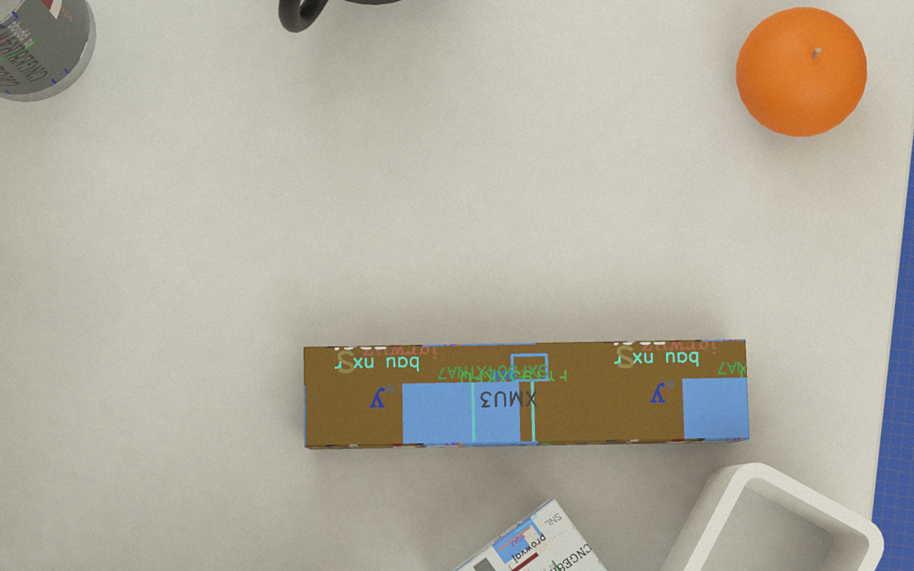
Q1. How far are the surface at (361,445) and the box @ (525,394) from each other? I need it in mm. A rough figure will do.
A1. Around 79 mm, point to point.

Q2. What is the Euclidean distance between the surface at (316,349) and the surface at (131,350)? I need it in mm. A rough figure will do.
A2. I'd say 100 mm.

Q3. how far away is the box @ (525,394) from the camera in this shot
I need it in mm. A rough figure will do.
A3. 750 mm, roughly.

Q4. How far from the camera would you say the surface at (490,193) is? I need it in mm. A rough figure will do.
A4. That's 800 mm.

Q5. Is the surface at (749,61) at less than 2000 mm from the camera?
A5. Yes.

